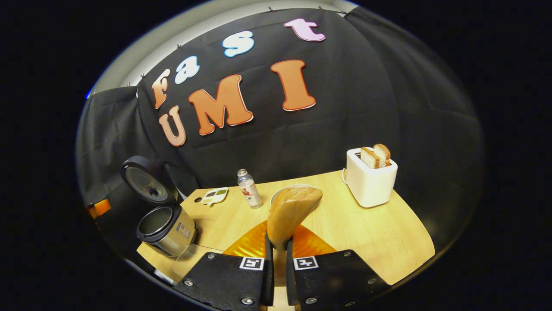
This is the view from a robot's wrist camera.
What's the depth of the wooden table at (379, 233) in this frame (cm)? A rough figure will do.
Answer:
about 25 centimeters
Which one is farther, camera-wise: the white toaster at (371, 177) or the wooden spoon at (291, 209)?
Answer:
the white toaster
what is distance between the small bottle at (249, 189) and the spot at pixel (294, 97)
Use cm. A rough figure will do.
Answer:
about 50 centimeters
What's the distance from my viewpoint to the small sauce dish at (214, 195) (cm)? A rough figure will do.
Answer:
about 71 centimeters
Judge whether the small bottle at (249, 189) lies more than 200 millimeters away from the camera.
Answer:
yes
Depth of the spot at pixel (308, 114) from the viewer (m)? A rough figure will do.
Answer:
about 0.61 meters
